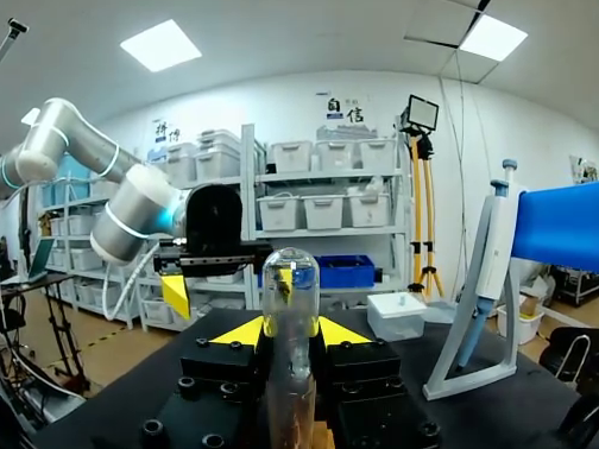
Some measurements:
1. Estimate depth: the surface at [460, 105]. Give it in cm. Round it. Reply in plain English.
From where the picture was taken, the surface at [460, 105] is about 215cm away.
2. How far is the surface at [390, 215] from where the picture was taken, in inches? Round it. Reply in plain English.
The surface at [390, 215] has a depth from the camera of 82in.
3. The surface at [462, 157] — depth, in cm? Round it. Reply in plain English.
The surface at [462, 157] appears at a camera distance of 216cm.
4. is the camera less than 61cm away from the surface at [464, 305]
Yes
